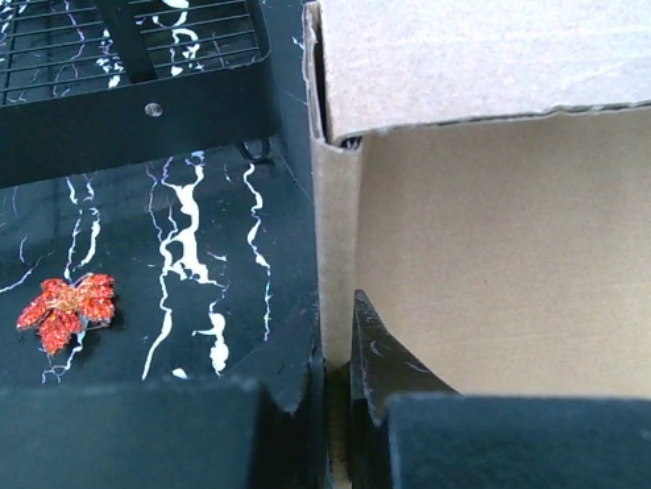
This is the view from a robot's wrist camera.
[request] Is the spot at (635, 299) or is the spot at (197, 342) the farther one from the camera? Reply in plain English.
[reply] The spot at (197, 342), by depth.
[request] Measure how far the spot at (36, 236) and the spot at (44, 9) are from each other. No need to be exact. Reply in plain English.
[reply] That's roughly 19 centimeters.
[request] how far is the spot at (635, 299) from the spot at (591, 129) in real life
No need to be exact. Reply in plain English.
[reply] It's about 7 centimeters.
